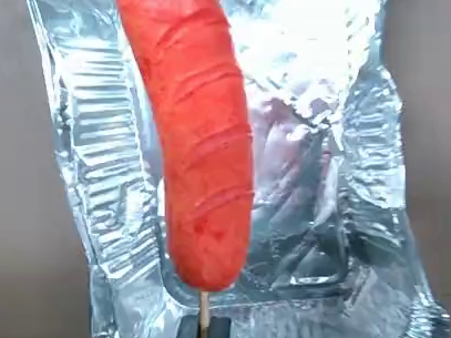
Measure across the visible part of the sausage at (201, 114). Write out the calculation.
Actual span ≈ 2.4 cm
Edges: (157, 124), (246, 105)
Span in pixels = √((246 − 157)² + (124 − 105)²) = 91 px
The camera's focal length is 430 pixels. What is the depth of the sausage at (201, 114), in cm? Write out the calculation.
Depth = focal length × actual span / span in pixels = 430 × 2.4 / 91 = 11.3 cm
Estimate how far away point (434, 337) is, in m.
0.179
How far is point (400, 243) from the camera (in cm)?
17.8
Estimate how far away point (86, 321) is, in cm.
25.3
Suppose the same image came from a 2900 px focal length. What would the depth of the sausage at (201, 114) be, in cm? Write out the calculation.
Depth = focal length × actual span / span in pixels = 2900 × 2.4 / 91 = 76.5 cm
